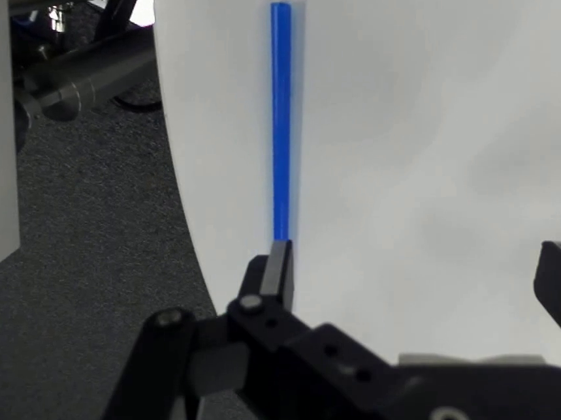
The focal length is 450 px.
distance between the spot at pixel [15, 172] and the blue straw at [282, 117] - 165mm
the blue straw at [282, 117] z-depth - 204mm
nearer of the spot at pixel [297, 288] and the spot at pixel [119, 408] - the spot at pixel [119, 408]
